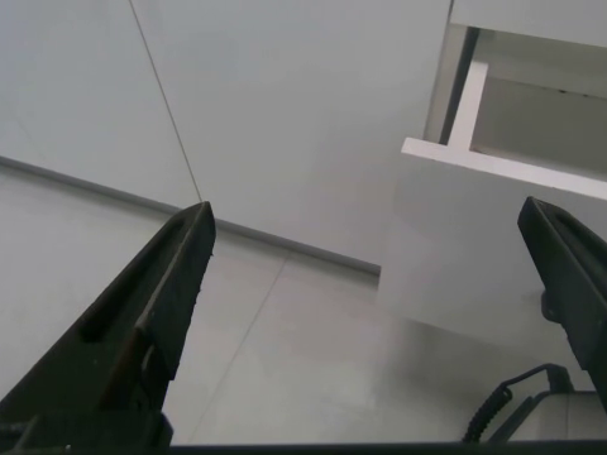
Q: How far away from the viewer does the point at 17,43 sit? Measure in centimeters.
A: Approximately 67.3 centimeters
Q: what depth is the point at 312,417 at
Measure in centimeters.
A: Approximately 67.5 centimeters
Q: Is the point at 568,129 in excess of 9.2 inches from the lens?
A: Yes
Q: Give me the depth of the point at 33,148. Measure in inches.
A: Approximately 34.3 inches
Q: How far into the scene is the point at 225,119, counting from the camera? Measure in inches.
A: Approximately 24.3 inches
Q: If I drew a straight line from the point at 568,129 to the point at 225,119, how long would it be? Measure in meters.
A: Approximately 0.481 meters
